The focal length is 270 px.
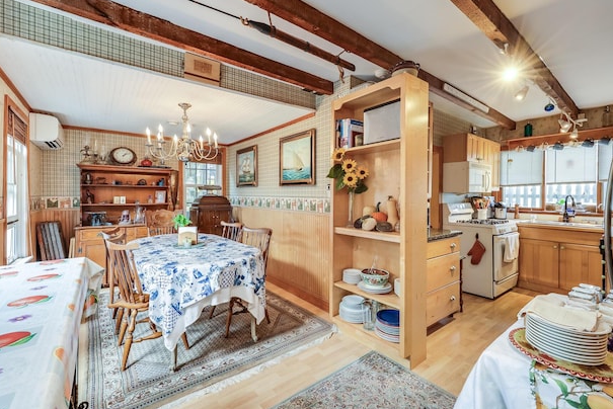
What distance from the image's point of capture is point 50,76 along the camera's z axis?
2.37 meters

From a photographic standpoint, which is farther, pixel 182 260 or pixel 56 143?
pixel 56 143

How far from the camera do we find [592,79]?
2.78 meters

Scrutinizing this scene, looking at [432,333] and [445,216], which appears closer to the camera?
[432,333]

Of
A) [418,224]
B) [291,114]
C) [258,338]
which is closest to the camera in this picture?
[418,224]

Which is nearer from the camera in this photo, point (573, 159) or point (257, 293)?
point (257, 293)

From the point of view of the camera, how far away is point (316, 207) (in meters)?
3.27

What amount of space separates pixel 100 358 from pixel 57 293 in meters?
1.32

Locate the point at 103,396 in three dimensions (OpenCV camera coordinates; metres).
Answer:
(-1.27, 1.20, 1.75)

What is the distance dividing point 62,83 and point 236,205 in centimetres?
299

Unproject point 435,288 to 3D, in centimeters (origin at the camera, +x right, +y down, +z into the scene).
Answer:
(115, 74, 246)

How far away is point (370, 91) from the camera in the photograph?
2.18 metres

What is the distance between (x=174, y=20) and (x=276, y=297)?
2.96m

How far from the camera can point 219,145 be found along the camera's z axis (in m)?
5.31

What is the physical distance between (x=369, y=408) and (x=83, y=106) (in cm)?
407

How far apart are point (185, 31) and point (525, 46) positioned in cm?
258

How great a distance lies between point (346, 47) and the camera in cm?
199

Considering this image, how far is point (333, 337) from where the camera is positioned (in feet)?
8.19

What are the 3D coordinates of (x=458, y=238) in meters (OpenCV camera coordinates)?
(1.50, 0.33, 2.71)

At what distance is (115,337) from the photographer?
2436mm

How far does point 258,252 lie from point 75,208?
3.49m

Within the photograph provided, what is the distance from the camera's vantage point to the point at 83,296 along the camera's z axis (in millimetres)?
1386

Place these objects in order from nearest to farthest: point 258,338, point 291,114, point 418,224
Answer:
point 418,224, point 258,338, point 291,114
